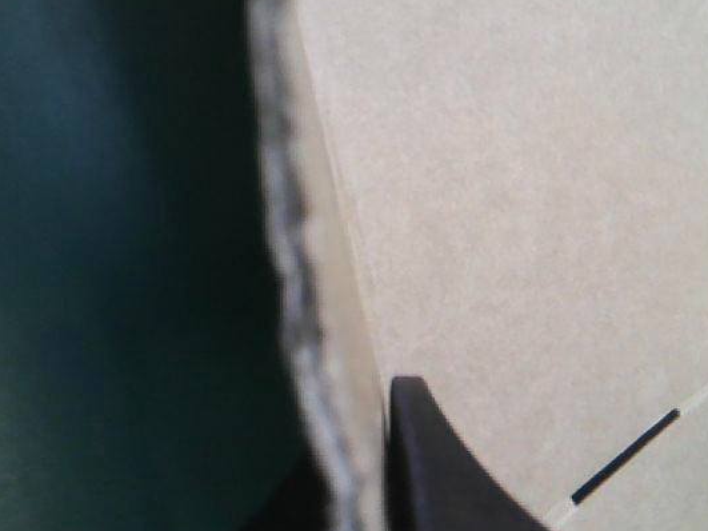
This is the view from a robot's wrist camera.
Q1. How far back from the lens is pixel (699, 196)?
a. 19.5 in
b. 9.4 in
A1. b

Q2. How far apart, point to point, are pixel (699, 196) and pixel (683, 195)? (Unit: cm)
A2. 0.8 cm

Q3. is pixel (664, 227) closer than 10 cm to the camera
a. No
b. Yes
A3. a

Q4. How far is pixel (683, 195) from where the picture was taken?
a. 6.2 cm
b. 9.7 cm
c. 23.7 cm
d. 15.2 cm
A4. c

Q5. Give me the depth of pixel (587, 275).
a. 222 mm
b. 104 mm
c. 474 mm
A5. a

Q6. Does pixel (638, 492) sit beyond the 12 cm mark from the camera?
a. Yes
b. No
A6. a

